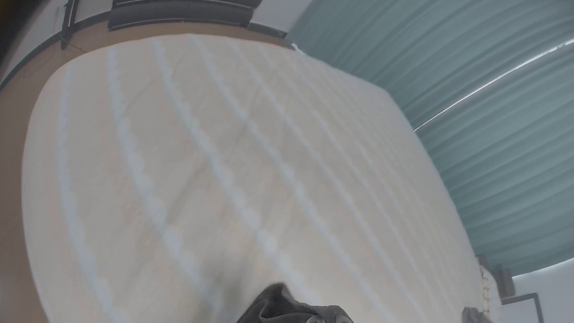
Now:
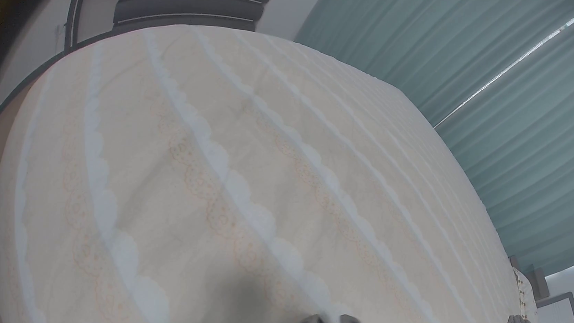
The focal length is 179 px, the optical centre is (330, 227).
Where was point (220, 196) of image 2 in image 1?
[228, 203]
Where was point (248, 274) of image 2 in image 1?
[245, 250]
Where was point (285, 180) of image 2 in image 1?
[268, 191]
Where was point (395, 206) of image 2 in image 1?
[350, 208]
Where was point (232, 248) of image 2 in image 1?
[236, 235]
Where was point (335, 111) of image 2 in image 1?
[312, 128]
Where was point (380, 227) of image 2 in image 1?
[333, 224]
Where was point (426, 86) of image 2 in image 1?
[415, 87]
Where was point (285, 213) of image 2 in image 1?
[267, 214]
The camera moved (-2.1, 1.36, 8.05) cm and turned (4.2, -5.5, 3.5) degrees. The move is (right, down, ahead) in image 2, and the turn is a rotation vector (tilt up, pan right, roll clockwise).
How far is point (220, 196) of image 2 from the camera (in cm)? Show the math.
Same point in image 1: (228, 203)
Lens distortion: too large to triangulate
Depth ≈ 10.2 cm
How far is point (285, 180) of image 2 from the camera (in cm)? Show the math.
Same point in image 1: (268, 191)
Lens distortion: small
Corrected for the turn = (268, 191) rotated by (-4.2, 5.5, -3.5) degrees = (286, 208)
Disparity in y = 208 - 180 = 28 px
Pixels from centre = 208 - 227 = -19 px
Depth = (focal length × move down - pixels from centre × move ahead) / disparity = (179 × 1.36 - (-19) × 8.05) / 28 = (243.44 - (-152.95)) / 28 = 396.39 / 28 = 14.2 cm
